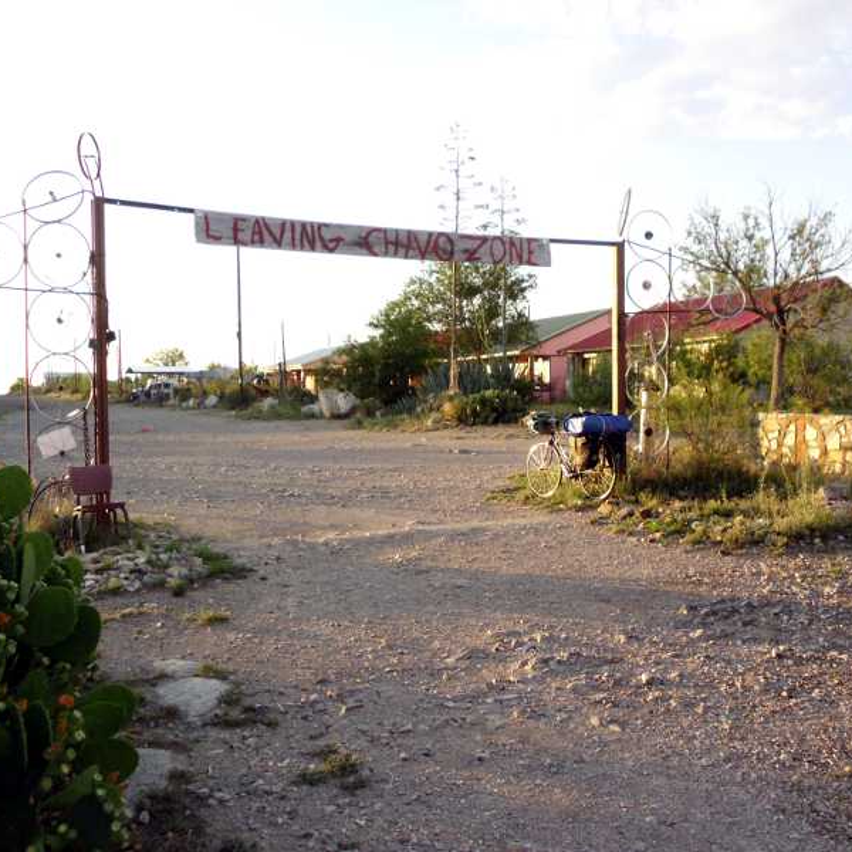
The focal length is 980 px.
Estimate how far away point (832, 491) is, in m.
9.125
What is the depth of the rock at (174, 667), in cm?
521.1
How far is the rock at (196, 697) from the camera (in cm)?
475.8
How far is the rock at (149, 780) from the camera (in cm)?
378.7
